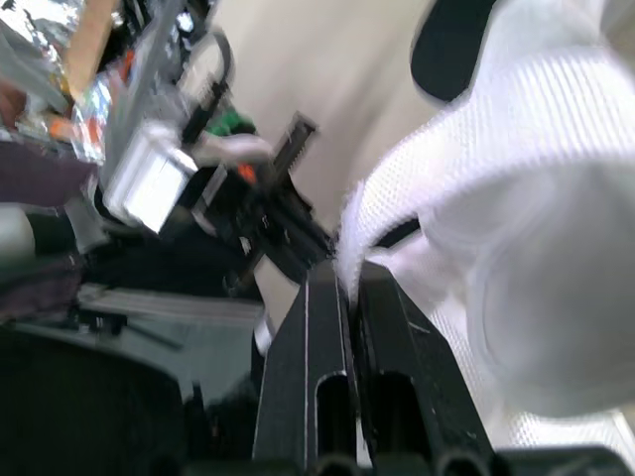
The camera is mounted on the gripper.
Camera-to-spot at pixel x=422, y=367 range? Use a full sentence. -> In this image, the depth of the spot at pixel x=422, y=367 is roughly 6.1 cm.
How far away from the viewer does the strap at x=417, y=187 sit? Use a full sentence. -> Measured from the camera, the strap at x=417, y=187 is 6.6 cm away.
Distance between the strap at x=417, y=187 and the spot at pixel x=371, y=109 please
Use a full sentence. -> The actual distance between the strap at x=417, y=187 and the spot at pixel x=371, y=109 is close to 23.6 cm.
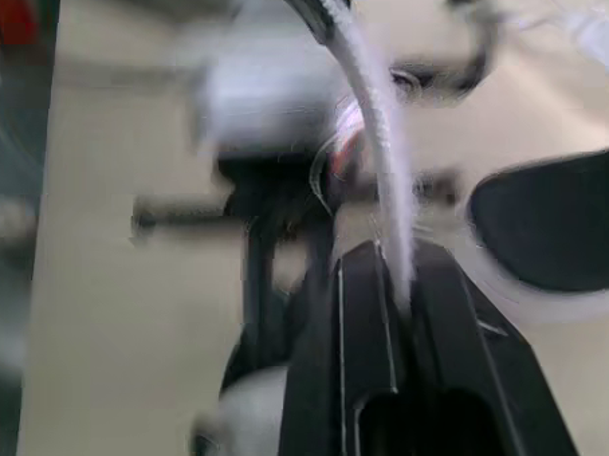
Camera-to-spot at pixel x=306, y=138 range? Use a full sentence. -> In this image, the depth of the spot at pixel x=306, y=138 is roughly 15.4 cm.
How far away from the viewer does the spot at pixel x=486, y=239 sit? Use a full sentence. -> Measured from the camera, the spot at pixel x=486, y=239 is 21.7 cm away.
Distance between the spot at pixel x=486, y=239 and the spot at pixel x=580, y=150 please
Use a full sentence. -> The actual distance between the spot at pixel x=486, y=239 and the spot at pixel x=580, y=150 is close to 9.4 cm.
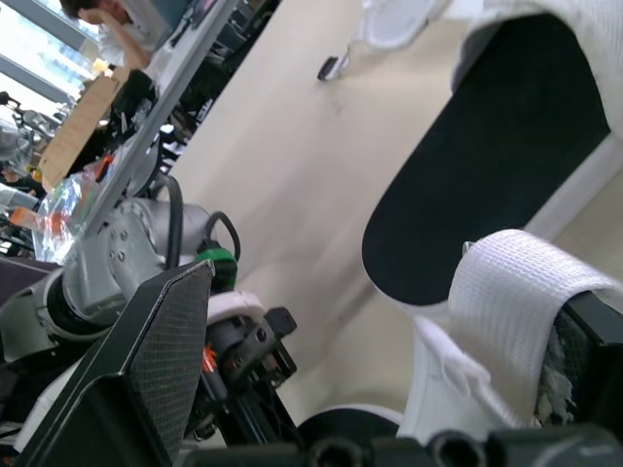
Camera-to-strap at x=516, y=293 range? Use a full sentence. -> In this image, the depth of the strap at x=516, y=293 is roughly 7.5 cm.
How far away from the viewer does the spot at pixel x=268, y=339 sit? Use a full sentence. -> Measured from the camera, the spot at pixel x=268, y=339 is 19.6 cm away.
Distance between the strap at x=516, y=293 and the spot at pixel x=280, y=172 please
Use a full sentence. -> The actual distance between the strap at x=516, y=293 and the spot at pixel x=280, y=172 is close to 31.6 cm.
